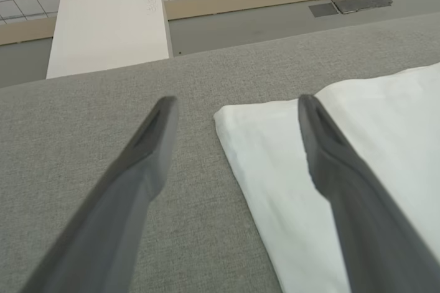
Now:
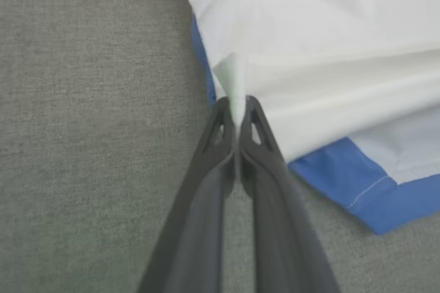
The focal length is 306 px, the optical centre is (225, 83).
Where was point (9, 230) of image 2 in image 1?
out of view
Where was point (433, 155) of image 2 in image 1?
out of view
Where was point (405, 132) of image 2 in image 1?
out of view
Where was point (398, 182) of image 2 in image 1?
out of view
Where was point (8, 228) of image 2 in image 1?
out of view
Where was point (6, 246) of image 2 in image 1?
out of view
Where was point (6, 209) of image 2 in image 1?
out of view
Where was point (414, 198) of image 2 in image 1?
out of view
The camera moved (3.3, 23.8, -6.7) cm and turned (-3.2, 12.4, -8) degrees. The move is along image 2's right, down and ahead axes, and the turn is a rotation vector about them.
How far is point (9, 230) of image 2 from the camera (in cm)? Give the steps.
Match in image 1: out of view, so can't triangulate
Estimated depth ≈ 12.8 cm
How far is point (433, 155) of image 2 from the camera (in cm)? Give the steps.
Match in image 1: out of view, so can't triangulate
Estimated depth ≈ 20.1 cm
